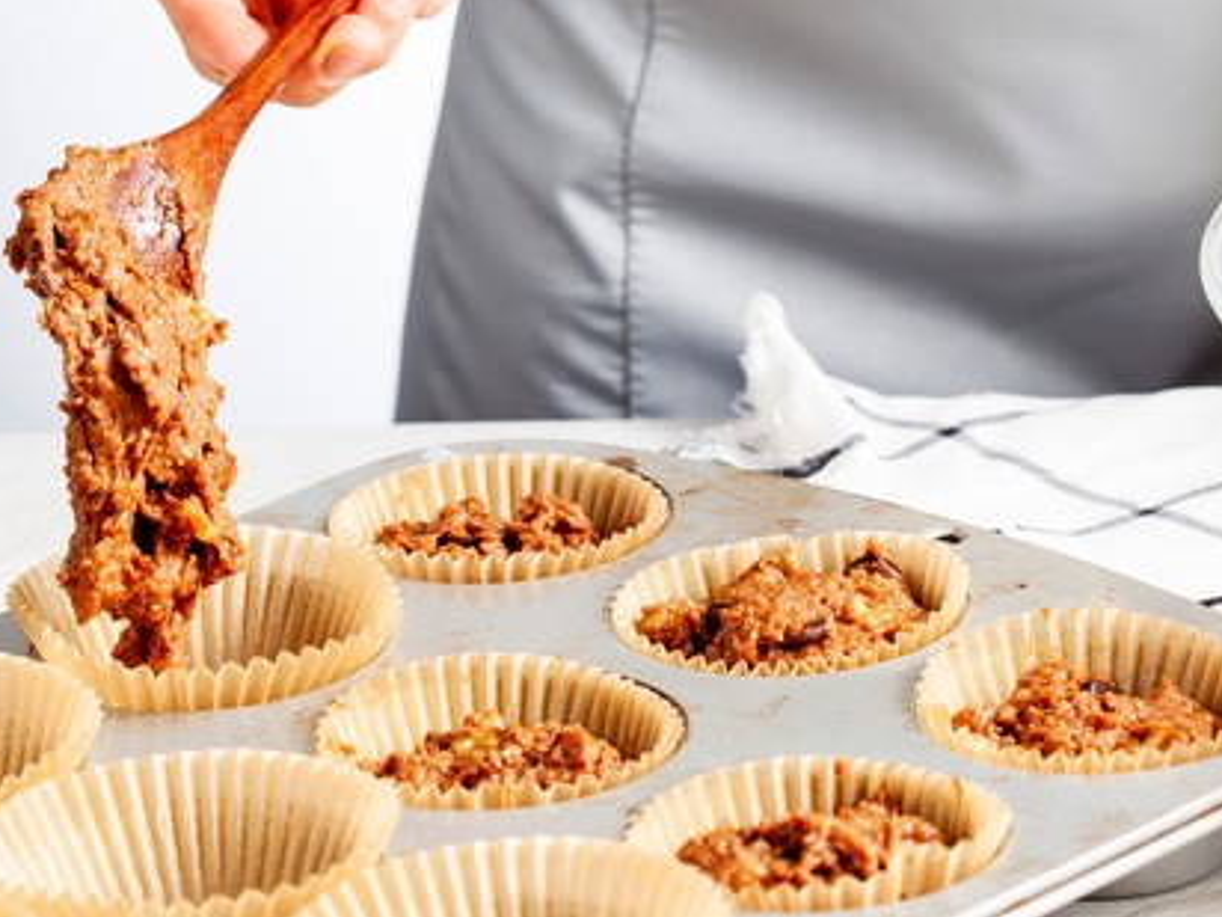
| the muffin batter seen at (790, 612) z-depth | 79.2 cm. |
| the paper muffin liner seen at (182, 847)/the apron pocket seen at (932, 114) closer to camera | The paper muffin liner. |
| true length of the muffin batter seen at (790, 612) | 5.1 cm. |
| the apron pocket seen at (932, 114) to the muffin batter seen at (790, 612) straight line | 21.7 cm. |
